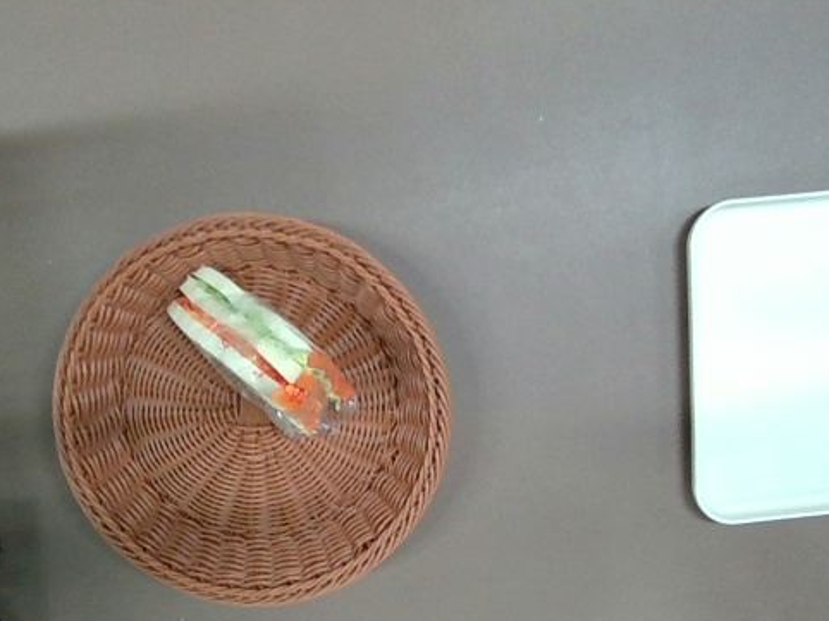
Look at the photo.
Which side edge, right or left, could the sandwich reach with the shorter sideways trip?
Left.
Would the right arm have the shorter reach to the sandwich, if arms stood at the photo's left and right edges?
No.
